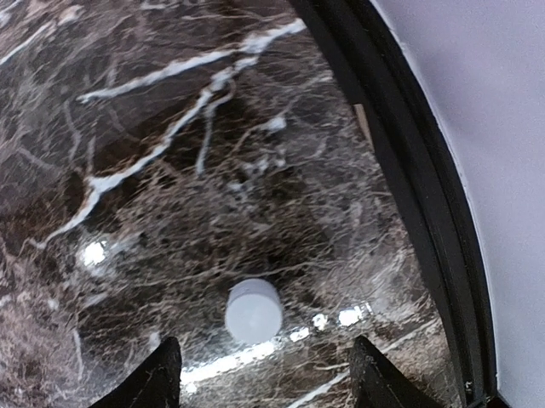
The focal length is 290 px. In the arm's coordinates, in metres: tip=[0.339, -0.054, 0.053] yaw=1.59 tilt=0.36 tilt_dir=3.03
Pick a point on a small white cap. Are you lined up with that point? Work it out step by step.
Small white cap: pixel (253, 310)
Going straight down, the gripper lands at: (263, 326)
Gap right in the image ≈ -0.005 m
Gap up in the image ≈ 0.007 m
Image right, in the arm's axes = (cos(yaw), sin(yaw)) = (cos(1.59), sin(1.59)) = (-0.019, 1.000)
Image up, in the arm's axes = (-sin(yaw), cos(yaw)) = (-1.000, -0.019)
Move = gap right × image right + gap up × image up = -0.005 × (-0.019, 1.000) + 0.007 × (-1.000, -0.019) = (-0.007, -0.005) m
Goal = tip + move = (0.339, -0.054) + (-0.007, -0.005) = (0.332, -0.059) m
Distance to move = √((-0.007)² + (-0.005)²) = 0.009 m
Lined up (within 0.02 m)? 0.009 < 0.02, so yes
